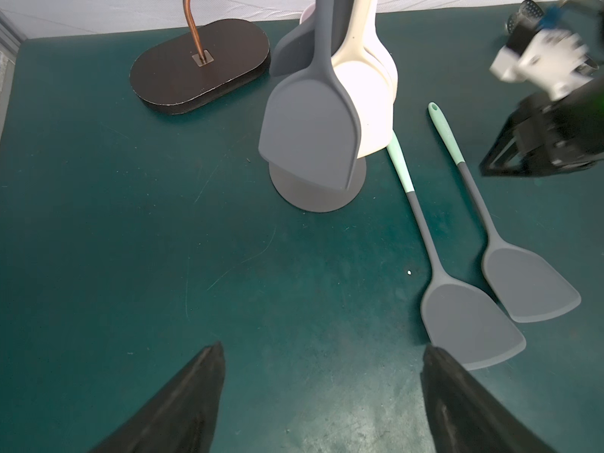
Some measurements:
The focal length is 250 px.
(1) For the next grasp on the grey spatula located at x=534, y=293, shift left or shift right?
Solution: Right
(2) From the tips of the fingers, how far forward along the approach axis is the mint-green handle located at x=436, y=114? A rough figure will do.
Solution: 37 cm
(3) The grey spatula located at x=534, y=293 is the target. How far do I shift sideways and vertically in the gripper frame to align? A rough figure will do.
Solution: 25 cm to the right / 12 cm down
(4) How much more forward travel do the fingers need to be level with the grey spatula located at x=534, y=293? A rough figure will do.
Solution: 16 cm
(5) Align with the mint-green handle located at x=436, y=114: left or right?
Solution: Right
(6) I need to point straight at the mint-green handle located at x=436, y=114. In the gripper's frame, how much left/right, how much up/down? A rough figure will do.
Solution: 18 cm to the right / 5 cm up
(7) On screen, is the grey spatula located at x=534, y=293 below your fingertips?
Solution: No
